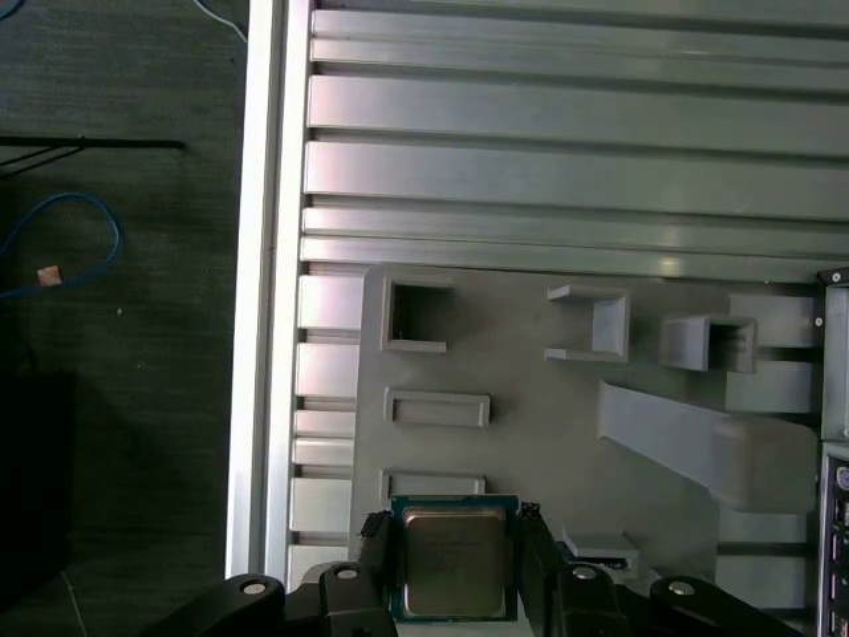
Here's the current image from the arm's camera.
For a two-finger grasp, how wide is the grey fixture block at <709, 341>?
0.03 m
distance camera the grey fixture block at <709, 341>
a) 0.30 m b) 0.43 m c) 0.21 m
a)
